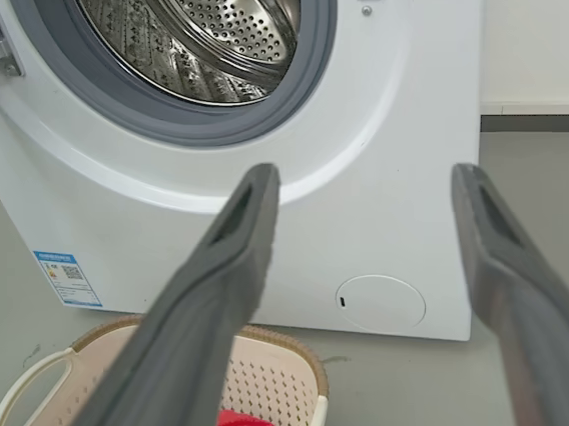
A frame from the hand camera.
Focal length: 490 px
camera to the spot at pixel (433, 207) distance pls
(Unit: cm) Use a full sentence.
From the lens, the spot at pixel (433, 207) is about 51.9 cm away.
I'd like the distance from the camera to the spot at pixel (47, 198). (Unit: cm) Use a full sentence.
The camera is separated from the spot at pixel (47, 198) by 68.0 cm.
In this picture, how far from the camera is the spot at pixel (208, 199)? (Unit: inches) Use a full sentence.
The camera sees the spot at pixel (208, 199) at a depth of 24.4 in.
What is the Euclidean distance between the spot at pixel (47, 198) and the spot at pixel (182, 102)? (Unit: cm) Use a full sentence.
The spot at pixel (47, 198) and the spot at pixel (182, 102) sit about 21.8 cm from each other.
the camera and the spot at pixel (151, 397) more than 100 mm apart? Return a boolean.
False
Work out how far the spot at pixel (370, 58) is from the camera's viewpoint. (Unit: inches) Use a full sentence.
The spot at pixel (370, 58) has a depth from the camera of 17.7 in.
